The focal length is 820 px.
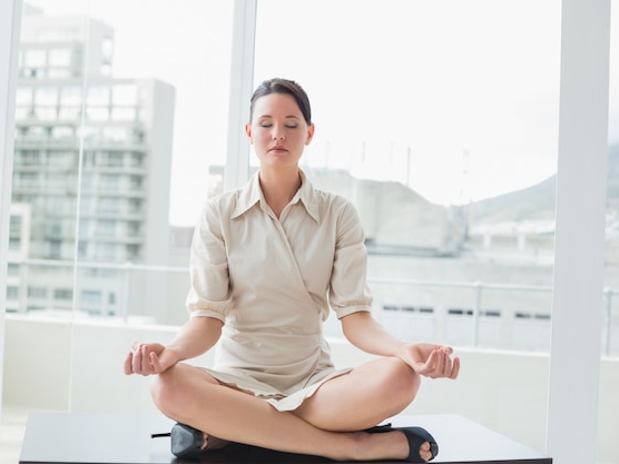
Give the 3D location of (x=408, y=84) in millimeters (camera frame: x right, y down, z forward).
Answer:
(354, -532, 2933)

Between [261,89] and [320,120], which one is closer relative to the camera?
[261,89]

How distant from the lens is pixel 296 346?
2.28m

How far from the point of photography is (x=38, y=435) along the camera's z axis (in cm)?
203

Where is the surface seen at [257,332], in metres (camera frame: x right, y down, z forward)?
(-0.15, 0.28, 2.29)

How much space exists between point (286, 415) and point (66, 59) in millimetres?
1723

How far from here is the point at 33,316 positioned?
9.89 feet

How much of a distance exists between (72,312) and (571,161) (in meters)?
1.87

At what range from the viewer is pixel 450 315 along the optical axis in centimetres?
289

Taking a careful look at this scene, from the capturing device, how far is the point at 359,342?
7.25 feet

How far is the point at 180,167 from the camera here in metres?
3.10

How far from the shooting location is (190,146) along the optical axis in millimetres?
3095

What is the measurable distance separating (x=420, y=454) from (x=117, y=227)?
159cm

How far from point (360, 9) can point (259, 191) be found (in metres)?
1.00

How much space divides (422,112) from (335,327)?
2.78ft

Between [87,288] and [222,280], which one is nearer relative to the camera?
[222,280]

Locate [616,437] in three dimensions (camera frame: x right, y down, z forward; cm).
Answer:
(103, 69, 274)

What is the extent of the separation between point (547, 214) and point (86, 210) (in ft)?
5.48

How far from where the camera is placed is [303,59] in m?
3.02

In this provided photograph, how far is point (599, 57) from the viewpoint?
2718 mm

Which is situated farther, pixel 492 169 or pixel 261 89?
pixel 492 169
